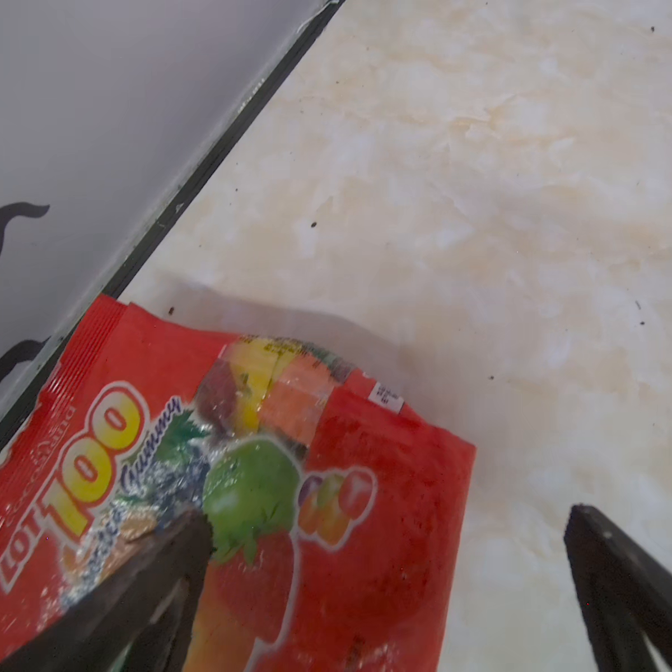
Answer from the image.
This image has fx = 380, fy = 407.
Would the gripper have to move left or right to meet the red candy bag at (191,465)? Answer in a sentence.
Relative to the end effector, the red candy bag at (191,465) falls on the left.

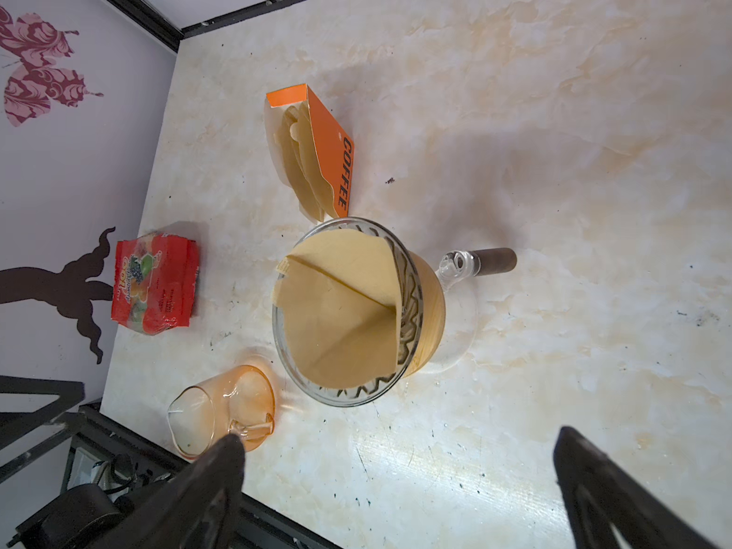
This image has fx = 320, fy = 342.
Would the gripper have to move left or right to meet the brown paper coffee filter at (336,312)? Answer in a sentence.
Relative to the end effector, the brown paper coffee filter at (336,312) falls on the left.

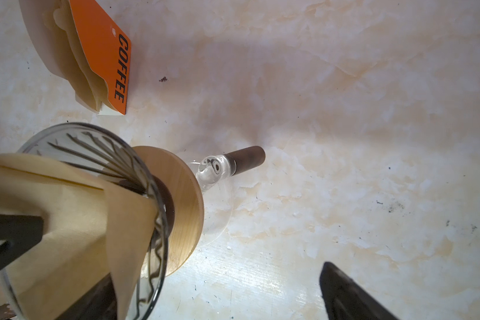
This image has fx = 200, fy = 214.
Would the gripper have to move left or right to meet the orange COFFEE card at (103,58)? Answer in a sentence.
Relative to the end effector, the orange COFFEE card at (103,58) falls on the left.

